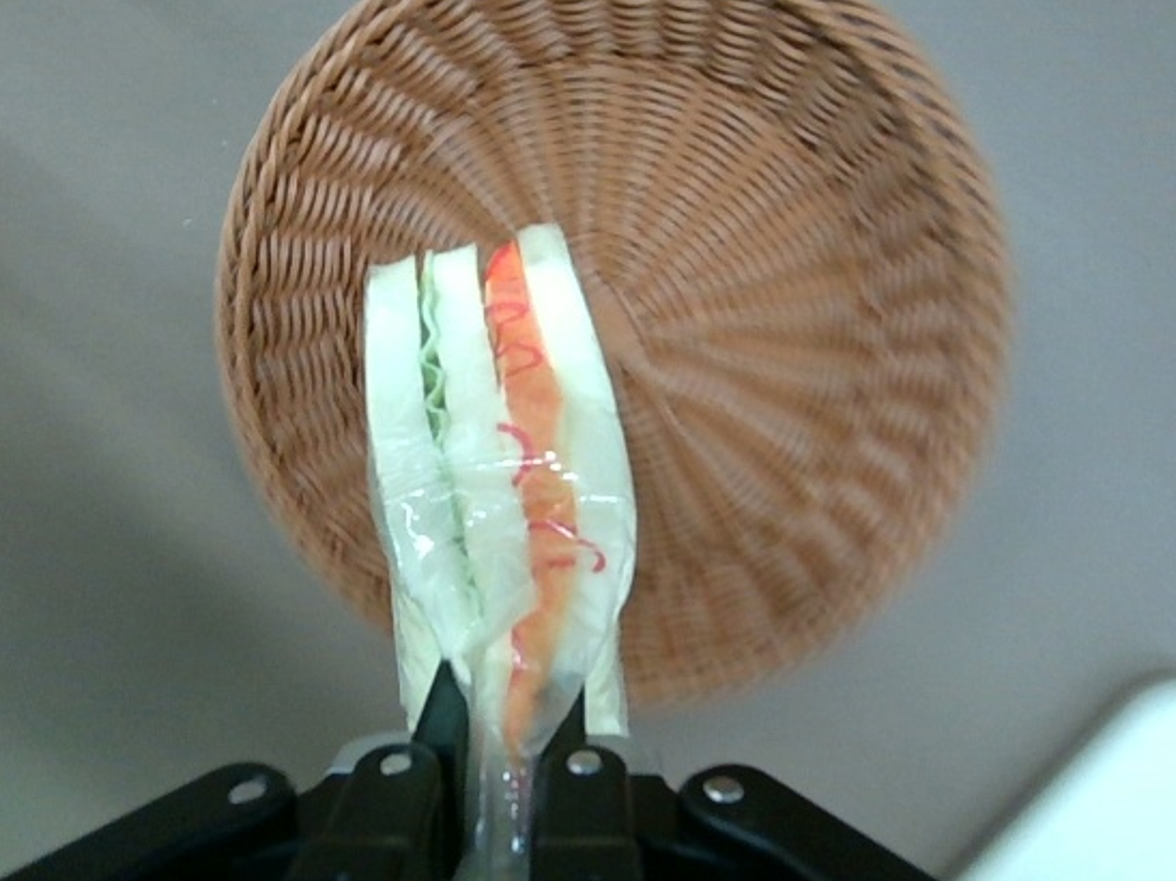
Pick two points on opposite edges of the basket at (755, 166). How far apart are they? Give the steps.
Actual size ≈ 28.7 cm
Edges: (239, 177), (993, 410)
Size in the image = √((993 − 239)² + (410 − 177)²) = 789 px
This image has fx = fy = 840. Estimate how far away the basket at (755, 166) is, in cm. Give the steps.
Distance from the camera = focal length × actual size ÷ size in the image = 840 × 28.7 ÷ 789 = 30.6 cm
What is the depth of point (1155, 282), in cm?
33.9
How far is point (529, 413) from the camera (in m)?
0.157
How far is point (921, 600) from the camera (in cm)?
37.1
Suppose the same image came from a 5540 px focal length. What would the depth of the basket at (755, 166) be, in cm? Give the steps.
Distance from the camera = focal length × actual size ÷ size in the image = 5540 × 28.7 ÷ 789 = 201.5 cm
